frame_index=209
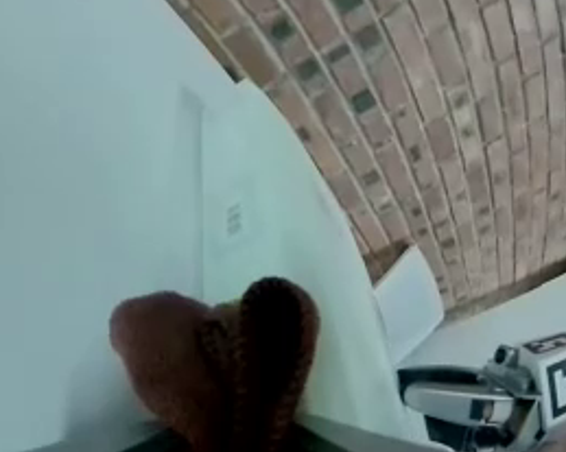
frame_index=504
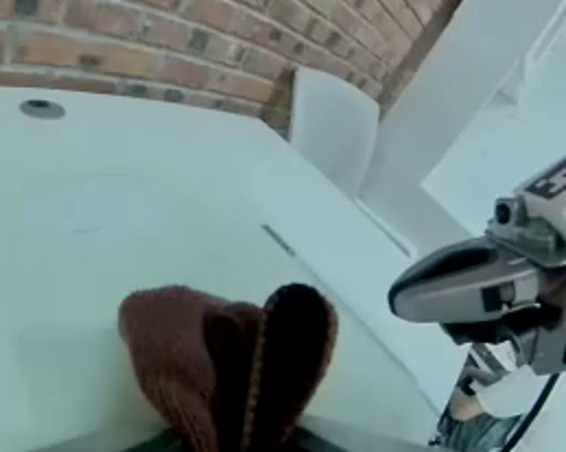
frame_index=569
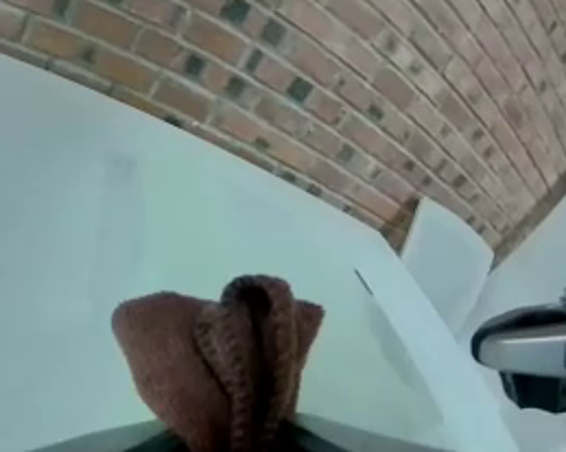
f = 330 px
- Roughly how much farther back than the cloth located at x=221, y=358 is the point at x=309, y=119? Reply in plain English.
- I'd say 22.9 inches.
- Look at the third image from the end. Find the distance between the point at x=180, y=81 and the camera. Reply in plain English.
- Depth: 12.6 inches.
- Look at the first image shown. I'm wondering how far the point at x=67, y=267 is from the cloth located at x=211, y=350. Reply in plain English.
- Around 2.8 inches, point to point.
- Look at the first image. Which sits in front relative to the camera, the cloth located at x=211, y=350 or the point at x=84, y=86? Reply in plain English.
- The cloth located at x=211, y=350 is nearer.
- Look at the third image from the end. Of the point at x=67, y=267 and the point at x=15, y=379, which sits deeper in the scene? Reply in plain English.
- Farther: the point at x=67, y=267
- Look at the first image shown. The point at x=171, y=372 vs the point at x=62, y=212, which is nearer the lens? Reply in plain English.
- the point at x=171, y=372
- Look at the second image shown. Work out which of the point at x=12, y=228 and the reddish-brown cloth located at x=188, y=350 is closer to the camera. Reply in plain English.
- Going with the reddish-brown cloth located at x=188, y=350.
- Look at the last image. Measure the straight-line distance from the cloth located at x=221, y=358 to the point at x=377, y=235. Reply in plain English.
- 31.4 inches or so.
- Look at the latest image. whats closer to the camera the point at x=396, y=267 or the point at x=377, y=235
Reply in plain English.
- the point at x=396, y=267
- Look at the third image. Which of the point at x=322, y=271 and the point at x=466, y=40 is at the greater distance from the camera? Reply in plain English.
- The more distant is the point at x=466, y=40.
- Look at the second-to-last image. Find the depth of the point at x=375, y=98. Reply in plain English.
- I'd say 44.6 inches.
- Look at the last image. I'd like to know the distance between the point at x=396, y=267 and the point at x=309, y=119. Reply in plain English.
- ~14.6 inches
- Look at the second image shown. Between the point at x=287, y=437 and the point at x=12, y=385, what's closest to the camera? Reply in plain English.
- The point at x=287, y=437 is nearer the lens.
